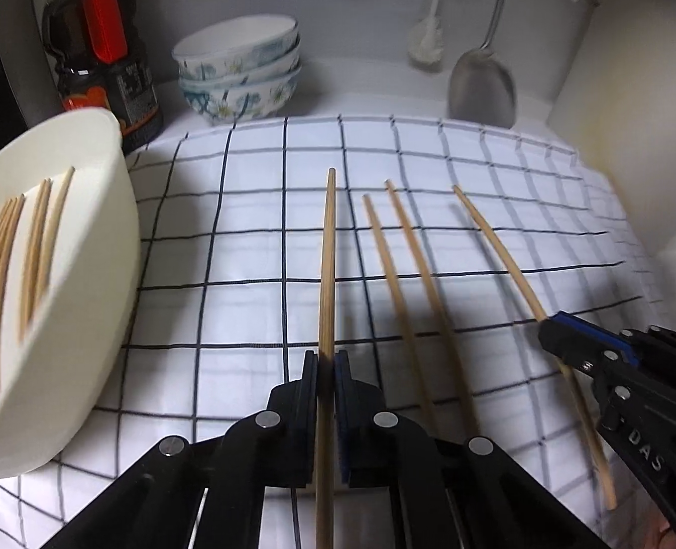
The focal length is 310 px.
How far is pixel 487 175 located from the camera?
250 mm

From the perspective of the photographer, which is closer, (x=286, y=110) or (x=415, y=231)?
(x=415, y=231)

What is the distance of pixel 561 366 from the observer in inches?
6.14

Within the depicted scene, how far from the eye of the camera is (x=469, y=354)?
0.161 meters

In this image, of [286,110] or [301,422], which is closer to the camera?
[301,422]

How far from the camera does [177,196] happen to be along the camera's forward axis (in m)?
0.204

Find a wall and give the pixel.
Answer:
[627, 112]

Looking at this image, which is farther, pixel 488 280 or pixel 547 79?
pixel 547 79

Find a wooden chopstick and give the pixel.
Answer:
(326,267)

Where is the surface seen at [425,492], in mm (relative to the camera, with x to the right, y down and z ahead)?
(19, 45, 51)

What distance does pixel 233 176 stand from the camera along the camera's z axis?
0.711 ft

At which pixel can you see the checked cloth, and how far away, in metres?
(250, 227), 0.197 metres

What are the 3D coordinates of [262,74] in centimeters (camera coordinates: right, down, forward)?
(-5.9, -16.3, 20.7)

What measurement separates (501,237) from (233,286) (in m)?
0.195

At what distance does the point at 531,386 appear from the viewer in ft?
0.497

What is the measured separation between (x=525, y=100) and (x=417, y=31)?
0.210 m

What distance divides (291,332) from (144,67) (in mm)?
286

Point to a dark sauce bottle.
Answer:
[99, 51]

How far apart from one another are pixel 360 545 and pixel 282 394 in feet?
0.303

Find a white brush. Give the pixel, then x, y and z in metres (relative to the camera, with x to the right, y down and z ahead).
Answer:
[426,41], at (0.105, -0.271, 0.273)

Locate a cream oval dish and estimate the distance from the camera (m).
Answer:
[90, 267], 0.095 m

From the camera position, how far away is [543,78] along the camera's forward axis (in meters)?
0.318

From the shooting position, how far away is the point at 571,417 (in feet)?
0.459
